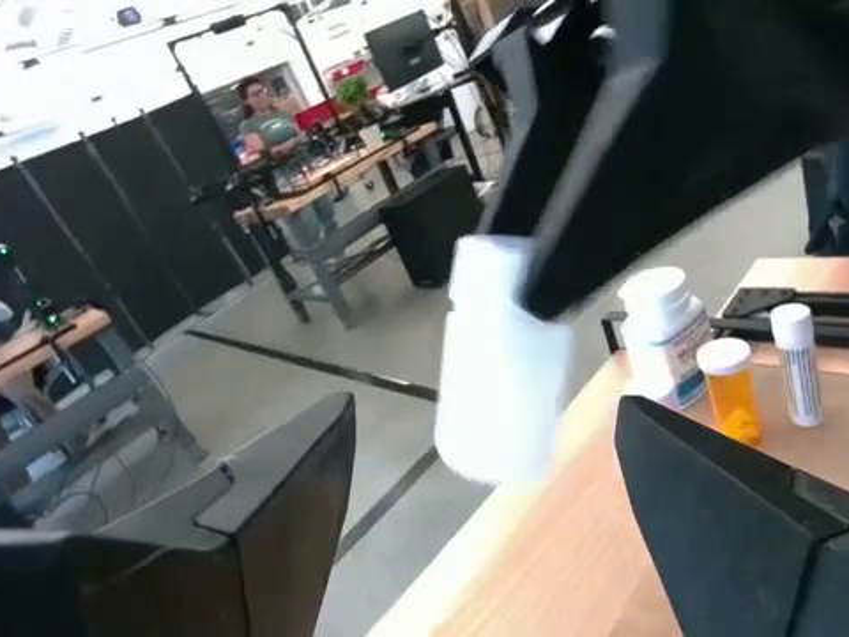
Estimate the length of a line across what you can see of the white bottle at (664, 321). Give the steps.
True span ~ 7.3 cm
Edges: (662, 267), (668, 382)
Apparent span = sqrt((668 - 662)**2 + (382 - 267)**2) = 115 px
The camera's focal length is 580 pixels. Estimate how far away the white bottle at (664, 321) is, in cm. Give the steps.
Depth = focal length * true span / apparent span = 580 * 7.3 / 115 = 36.8 cm
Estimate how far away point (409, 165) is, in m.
3.60
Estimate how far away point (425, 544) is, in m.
1.74
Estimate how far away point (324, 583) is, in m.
0.09
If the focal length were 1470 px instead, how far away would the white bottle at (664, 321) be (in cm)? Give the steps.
Depth = focal length * true span / apparent span = 1470 * 7.3 / 115 = 93.3 cm
